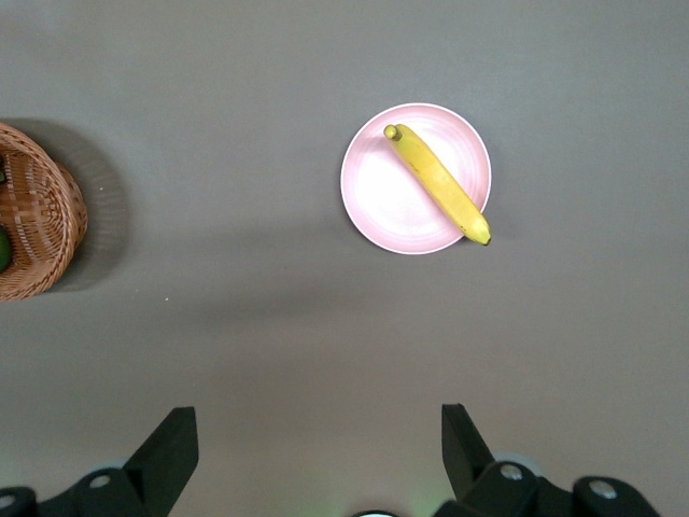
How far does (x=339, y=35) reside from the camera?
535 millimetres

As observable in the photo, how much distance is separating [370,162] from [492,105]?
17.4 cm

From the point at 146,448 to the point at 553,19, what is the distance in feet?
2.033

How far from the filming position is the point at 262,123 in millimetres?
564

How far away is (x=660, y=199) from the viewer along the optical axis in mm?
552

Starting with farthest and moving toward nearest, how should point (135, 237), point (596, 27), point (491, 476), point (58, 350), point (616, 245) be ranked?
point (58, 350) > point (135, 237) > point (616, 245) > point (596, 27) > point (491, 476)

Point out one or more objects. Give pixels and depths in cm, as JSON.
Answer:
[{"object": "pale pink plate", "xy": [388, 205], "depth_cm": 57.1}, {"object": "yellow banana", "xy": [437, 182], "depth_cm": 51.6}]

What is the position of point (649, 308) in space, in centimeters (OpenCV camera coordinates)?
(42.8, 6.8, 58.3)

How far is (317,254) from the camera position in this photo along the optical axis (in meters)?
0.596

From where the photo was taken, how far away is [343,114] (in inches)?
21.85

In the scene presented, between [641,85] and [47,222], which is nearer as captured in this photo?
[641,85]

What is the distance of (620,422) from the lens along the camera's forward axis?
0.621 meters

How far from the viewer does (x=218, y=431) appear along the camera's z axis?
0.662 metres

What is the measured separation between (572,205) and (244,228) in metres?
0.453

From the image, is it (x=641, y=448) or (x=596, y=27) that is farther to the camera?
(x=641, y=448)

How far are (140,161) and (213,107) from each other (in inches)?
5.16

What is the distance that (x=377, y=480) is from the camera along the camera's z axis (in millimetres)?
663

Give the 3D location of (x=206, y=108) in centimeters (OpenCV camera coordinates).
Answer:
(-19.1, -20.7, 56.3)
